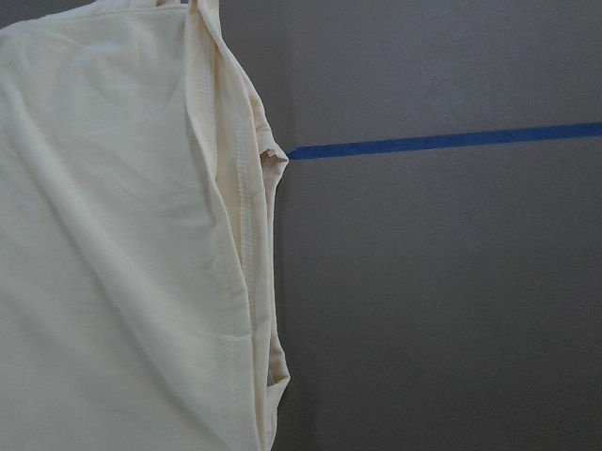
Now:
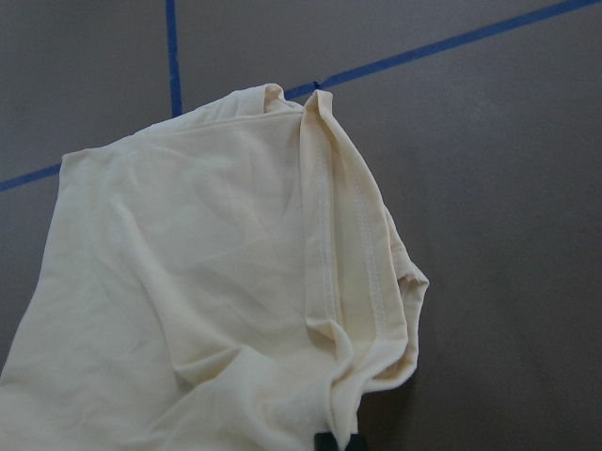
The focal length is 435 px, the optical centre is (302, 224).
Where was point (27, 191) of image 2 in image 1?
out of view
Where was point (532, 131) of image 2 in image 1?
[499, 270]
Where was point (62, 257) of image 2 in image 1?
out of view
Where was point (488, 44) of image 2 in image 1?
[474, 153]
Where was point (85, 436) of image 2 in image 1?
out of view
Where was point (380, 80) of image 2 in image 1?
[351, 166]
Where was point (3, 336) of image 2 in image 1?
out of view
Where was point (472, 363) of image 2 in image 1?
out of view
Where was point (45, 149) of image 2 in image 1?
out of view
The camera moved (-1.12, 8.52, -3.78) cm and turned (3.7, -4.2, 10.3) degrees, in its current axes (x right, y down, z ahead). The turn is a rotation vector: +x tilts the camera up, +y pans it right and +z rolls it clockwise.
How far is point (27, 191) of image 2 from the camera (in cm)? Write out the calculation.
In image 1: out of view, so can't triangulate
Estimated depth ≈ 40.5 cm
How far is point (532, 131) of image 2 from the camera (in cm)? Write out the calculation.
In image 1: (499, 270)
Lens distortion: small
With the camera's turn undone = (499, 270) rotated by (-3.7, 4.2, -10.3) degrees = (548, 260)
Parallax in y = 260 - 131 = 129 px
Pixels from centre = 260 - 224 = 36 px
Depth = (focal length * move down - pixels from centre * move ahead) / parallax = (435 * 8.52 - 36 * (-3.78)) / 129 = (3706.2 - (-136.08)) / 129 = 3842.28 / 129 = 29.8 cm
